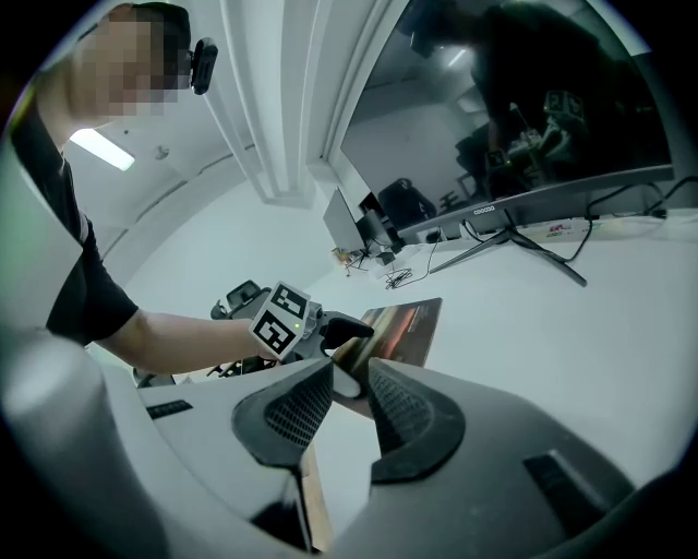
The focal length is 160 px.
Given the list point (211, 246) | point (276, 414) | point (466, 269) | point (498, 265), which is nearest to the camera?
point (276, 414)

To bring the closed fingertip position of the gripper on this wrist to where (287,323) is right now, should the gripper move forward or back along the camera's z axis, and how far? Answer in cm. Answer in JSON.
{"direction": "forward", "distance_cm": 9.4}

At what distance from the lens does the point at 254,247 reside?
2049 millimetres

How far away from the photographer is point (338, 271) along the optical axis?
4.702 ft

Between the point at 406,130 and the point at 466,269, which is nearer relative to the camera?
the point at 406,130

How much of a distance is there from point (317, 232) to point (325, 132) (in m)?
1.337

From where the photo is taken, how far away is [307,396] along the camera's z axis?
0.254ft

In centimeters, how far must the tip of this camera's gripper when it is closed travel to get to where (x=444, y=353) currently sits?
16.2

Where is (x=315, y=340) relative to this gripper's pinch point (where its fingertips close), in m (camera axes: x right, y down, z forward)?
(-0.048, 0.043, 0.136)

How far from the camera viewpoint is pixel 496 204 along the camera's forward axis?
216 millimetres

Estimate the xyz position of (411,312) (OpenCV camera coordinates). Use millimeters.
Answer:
(122, 70, 317)

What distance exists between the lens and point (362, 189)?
4.190 feet

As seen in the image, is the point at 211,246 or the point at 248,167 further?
the point at 211,246

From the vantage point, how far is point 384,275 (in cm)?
63.0

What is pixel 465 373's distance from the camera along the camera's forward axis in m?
0.147

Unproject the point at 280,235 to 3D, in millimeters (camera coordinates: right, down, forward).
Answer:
(-970, -590, 2136)

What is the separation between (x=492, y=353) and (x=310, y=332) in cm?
24.3

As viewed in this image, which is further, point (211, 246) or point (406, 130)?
point (211, 246)

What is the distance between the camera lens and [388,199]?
46.3 cm

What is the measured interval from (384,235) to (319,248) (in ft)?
5.157

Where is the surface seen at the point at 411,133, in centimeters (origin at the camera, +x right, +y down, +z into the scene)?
(12.2, -29.0, 25.7)

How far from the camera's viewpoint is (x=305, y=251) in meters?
2.237

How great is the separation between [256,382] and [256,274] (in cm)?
236.0

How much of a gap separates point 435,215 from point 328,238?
206.9 centimetres

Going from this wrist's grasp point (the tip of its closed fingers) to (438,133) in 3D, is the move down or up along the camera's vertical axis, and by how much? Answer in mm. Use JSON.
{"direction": "up", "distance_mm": 311}

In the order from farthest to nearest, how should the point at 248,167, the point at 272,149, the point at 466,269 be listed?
the point at 272,149, the point at 248,167, the point at 466,269

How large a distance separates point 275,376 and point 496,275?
0.353m
